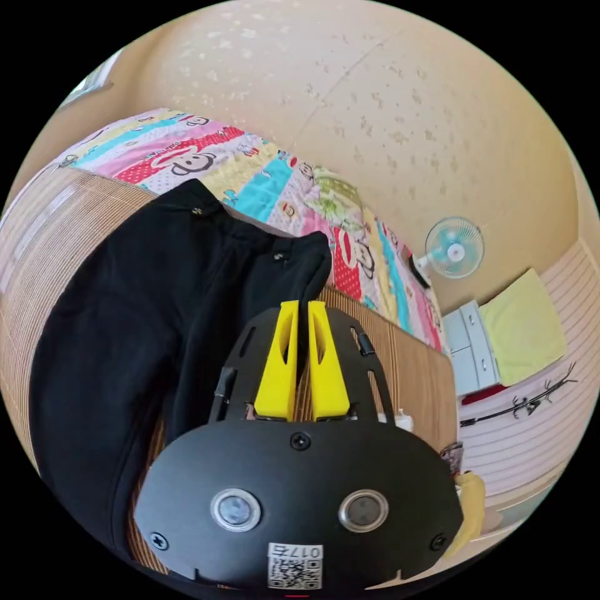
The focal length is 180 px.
Is the spot at (354,239) nearer the camera than the spot at (375,182) is? Answer yes or no.
Yes
the depth at the spot at (444,283)?
~116.3 centimeters
Not the pixel distance, the real one: how far is the spot at (423,227) from the spot at (355,287)?
~98.3 centimeters
